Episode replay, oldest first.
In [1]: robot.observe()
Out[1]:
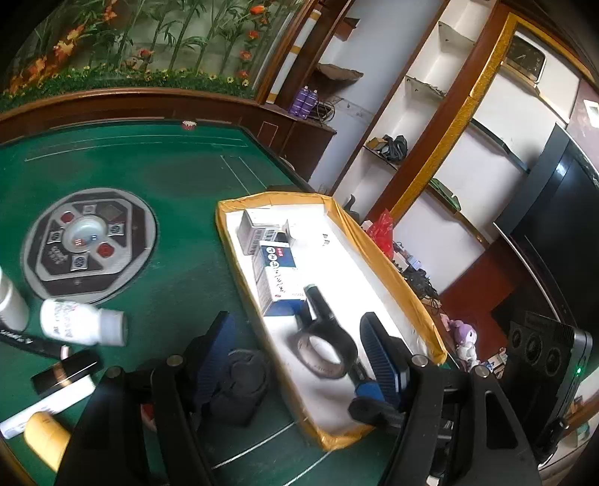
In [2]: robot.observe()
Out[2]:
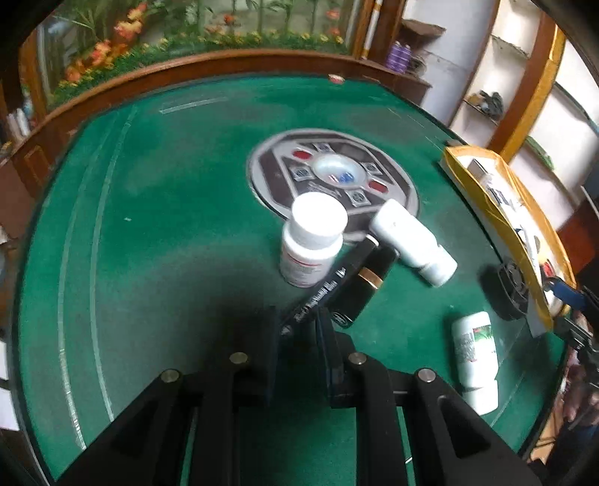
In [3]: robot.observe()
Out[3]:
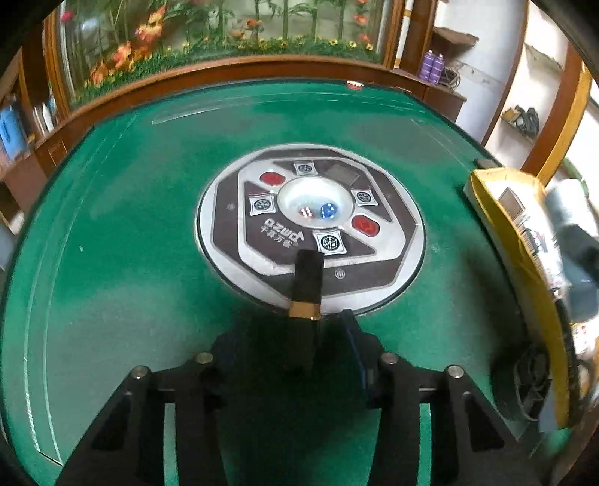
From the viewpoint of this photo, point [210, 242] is 14.2 cm away.
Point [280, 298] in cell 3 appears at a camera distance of 12.5 cm.
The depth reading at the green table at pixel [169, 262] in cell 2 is 13.9 cm.
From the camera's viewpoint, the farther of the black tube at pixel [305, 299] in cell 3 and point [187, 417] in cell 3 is the black tube at pixel [305, 299] in cell 3.
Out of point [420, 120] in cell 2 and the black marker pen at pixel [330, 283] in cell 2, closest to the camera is the black marker pen at pixel [330, 283] in cell 2.
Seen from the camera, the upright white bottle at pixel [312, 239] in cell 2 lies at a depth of 10.7 cm.
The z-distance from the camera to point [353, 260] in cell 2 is 14.8 cm.
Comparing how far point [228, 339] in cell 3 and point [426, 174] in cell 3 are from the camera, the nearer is point [228, 339] in cell 3.
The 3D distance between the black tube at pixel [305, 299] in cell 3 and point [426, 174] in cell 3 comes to 20.3 cm.
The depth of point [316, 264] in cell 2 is 12.0 cm.
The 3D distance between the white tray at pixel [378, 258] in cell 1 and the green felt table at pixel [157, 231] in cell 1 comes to 27.6 cm.
